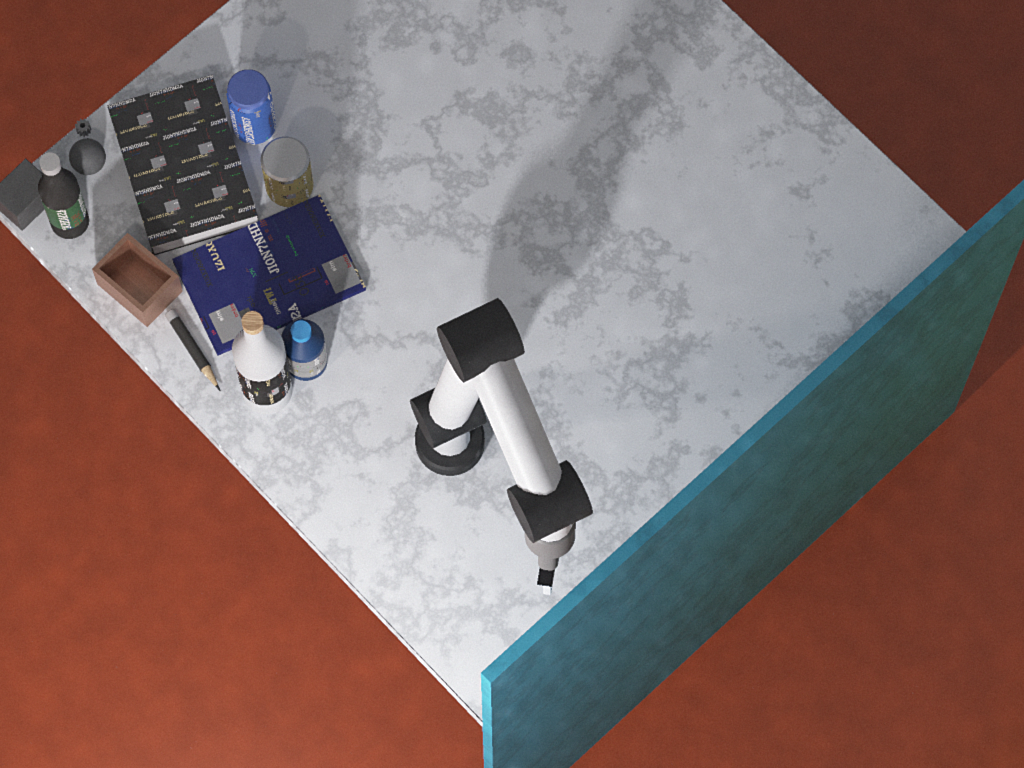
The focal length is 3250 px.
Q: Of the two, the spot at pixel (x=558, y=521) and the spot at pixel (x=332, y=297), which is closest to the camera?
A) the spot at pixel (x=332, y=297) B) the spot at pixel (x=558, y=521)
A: B)
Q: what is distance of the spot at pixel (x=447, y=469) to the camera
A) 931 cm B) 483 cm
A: B)
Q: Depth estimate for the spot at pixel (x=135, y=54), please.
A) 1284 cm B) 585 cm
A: B)
